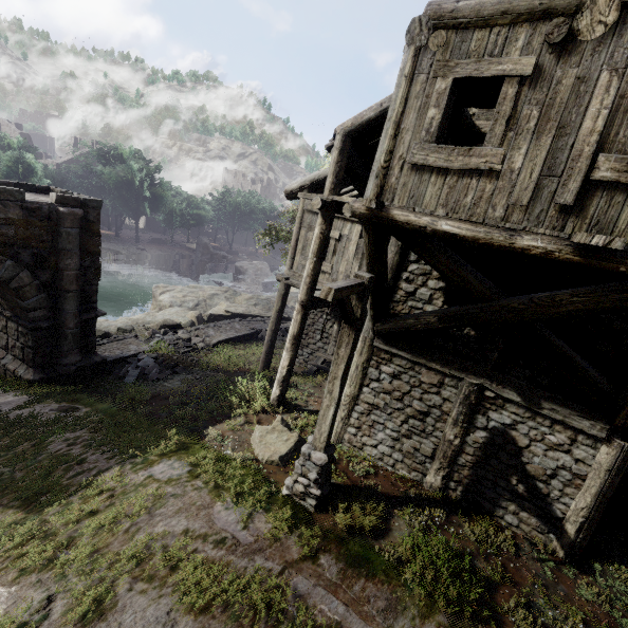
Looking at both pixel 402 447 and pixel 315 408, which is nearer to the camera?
pixel 402 447

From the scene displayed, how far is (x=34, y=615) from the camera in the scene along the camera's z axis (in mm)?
4210

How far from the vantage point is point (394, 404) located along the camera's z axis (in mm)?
8179

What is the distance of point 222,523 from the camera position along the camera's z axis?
5.90 metres

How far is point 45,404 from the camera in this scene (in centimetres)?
894

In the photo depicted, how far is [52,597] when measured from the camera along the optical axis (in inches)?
175

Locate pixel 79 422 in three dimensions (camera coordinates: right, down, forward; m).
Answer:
(-5.70, 2.63, 8.16)

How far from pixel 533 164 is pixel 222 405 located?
31.3ft

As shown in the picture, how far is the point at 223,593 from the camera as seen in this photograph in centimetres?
473

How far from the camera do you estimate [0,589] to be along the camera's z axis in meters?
4.44

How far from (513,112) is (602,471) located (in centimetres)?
625

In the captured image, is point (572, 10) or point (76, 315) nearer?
point (572, 10)

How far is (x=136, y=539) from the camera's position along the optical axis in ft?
17.5

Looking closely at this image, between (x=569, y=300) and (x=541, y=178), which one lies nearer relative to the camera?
(x=541, y=178)

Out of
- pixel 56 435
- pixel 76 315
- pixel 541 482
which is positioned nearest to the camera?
pixel 541 482

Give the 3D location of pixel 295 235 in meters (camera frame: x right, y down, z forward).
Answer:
(-0.69, -2.88, 12.32)

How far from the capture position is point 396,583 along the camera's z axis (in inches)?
216

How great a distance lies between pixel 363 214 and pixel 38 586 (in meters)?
7.16

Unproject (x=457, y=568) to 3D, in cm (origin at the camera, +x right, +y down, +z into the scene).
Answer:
(246, 438, 591)

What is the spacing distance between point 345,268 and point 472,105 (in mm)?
5750

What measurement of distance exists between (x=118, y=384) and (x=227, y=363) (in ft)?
13.2

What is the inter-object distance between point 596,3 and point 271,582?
8.66 metres

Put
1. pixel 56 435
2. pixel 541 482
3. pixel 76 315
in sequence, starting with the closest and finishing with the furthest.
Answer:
pixel 541 482 < pixel 56 435 < pixel 76 315
